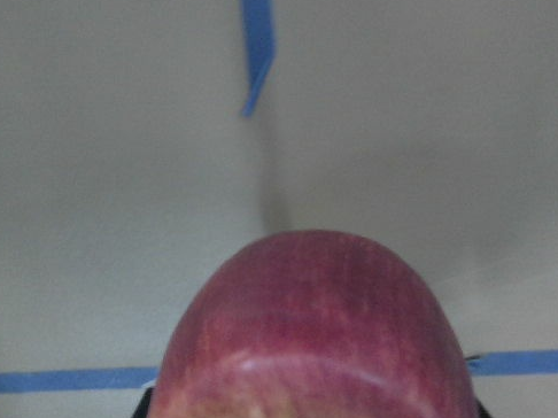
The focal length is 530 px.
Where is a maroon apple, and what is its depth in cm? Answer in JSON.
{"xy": [315, 370], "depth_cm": 10.3}
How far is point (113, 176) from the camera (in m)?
0.208
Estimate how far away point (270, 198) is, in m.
0.203
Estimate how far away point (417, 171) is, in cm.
19.3
